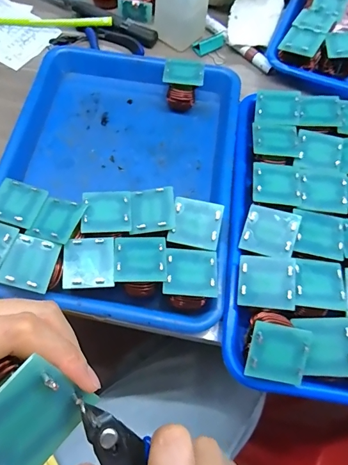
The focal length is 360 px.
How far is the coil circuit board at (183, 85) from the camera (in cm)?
44.7
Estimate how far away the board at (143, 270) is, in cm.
34.1
